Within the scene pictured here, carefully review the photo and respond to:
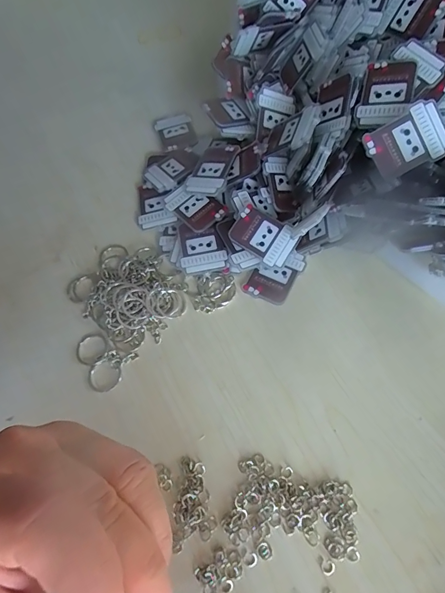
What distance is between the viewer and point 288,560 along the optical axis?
239 millimetres

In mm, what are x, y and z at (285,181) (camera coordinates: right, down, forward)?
(54, -99, 321)

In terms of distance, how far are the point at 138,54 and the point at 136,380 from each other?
1.298 meters

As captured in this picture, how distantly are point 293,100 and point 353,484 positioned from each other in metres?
0.312

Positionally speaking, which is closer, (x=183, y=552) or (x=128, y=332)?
(x=183, y=552)

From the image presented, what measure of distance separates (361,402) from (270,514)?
3.78 inches

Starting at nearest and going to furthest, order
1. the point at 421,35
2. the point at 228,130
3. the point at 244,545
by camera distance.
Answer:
1. the point at 244,545
2. the point at 421,35
3. the point at 228,130

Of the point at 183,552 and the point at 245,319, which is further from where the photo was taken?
the point at 245,319

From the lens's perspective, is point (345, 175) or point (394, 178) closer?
point (394, 178)

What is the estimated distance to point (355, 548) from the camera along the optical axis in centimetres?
23.8

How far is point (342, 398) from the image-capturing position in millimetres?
273

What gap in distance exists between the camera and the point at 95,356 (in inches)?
11.76

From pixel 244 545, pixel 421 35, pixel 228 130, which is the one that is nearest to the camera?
pixel 244 545

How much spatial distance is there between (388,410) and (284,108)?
26.6cm

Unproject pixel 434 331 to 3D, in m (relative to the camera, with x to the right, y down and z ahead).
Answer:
(0.159, 0.026, 0.280)

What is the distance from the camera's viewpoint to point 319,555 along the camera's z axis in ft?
0.780

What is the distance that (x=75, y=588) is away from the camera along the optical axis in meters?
0.099

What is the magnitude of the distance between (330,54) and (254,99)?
7.3cm

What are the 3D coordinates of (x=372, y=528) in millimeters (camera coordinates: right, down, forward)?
(95, 146, 244)

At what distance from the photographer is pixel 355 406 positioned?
0.271 meters

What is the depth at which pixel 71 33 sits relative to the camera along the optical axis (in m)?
1.075

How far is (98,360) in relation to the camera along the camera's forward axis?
0.296 metres

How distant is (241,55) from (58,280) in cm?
25.9
